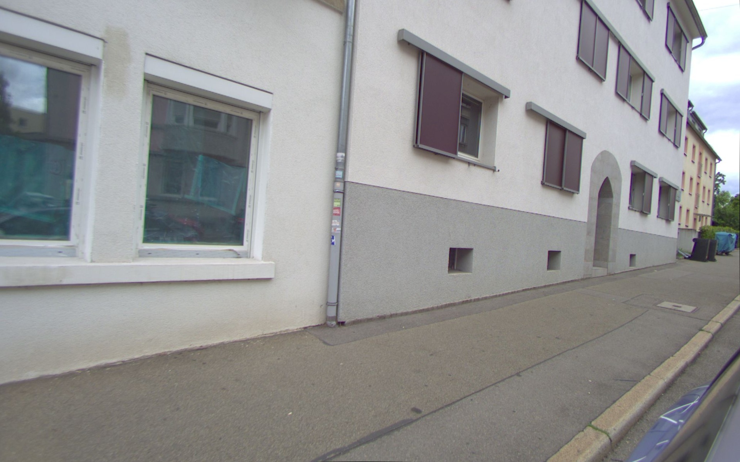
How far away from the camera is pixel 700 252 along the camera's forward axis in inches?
692

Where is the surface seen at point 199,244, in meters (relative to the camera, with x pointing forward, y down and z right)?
(3.82, 0.17, -1.65)

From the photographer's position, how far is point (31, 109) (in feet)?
9.79

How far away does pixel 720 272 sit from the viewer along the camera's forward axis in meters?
12.6

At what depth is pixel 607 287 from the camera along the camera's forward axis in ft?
27.3

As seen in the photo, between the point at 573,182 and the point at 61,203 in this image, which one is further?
the point at 573,182

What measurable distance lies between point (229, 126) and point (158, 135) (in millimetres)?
670

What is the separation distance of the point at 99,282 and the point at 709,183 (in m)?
47.4

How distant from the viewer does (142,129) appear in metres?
3.42

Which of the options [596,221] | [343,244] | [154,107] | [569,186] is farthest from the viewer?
[596,221]

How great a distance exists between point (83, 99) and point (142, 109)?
43cm

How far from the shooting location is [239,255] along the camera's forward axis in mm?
4037

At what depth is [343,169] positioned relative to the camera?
14.9 ft

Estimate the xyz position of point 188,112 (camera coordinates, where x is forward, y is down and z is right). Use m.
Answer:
(3.69, -1.06, -1.70)

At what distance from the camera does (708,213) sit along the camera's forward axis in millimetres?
36149

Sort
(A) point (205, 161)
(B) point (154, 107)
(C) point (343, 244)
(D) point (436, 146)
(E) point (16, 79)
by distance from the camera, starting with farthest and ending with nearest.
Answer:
1. (D) point (436, 146)
2. (C) point (343, 244)
3. (A) point (205, 161)
4. (B) point (154, 107)
5. (E) point (16, 79)

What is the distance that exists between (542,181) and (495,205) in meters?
1.80

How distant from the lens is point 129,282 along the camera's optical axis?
10.7 feet

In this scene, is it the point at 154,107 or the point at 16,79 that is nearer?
the point at 16,79

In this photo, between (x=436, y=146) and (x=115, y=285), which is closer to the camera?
(x=115, y=285)

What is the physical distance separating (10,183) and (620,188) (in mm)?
12517

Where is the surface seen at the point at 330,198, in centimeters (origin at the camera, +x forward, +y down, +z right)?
(457, -32, -42)

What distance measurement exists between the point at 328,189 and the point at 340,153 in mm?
431
